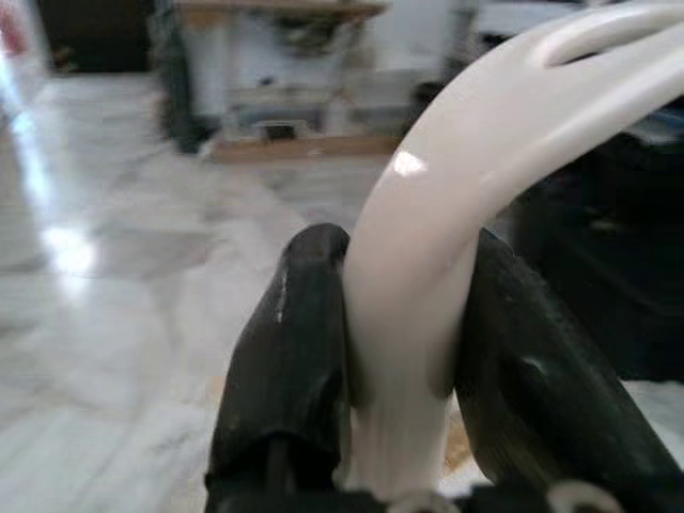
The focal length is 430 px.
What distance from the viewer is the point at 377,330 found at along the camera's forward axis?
0.219ft

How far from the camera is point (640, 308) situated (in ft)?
3.007

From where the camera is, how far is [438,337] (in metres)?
0.069

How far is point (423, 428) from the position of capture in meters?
0.083

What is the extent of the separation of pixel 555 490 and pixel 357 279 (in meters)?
0.049

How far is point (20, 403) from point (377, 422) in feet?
3.651

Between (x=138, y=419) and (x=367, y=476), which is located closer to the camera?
(x=367, y=476)

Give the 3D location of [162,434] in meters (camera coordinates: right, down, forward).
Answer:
(-0.362, 0.371, 0.869)

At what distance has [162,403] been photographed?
0.920 metres

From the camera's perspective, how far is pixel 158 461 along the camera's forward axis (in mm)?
834

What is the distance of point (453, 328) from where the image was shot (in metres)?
0.070

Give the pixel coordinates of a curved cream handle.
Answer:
[460, 171]

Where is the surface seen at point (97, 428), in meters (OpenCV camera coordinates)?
(-0.496, 0.360, 0.874)

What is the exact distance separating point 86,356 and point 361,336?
44.92 inches

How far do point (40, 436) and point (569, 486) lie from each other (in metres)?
1.065

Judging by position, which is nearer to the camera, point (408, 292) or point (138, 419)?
point (408, 292)

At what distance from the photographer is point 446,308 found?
0.215 feet

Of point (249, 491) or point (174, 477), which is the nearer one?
point (249, 491)
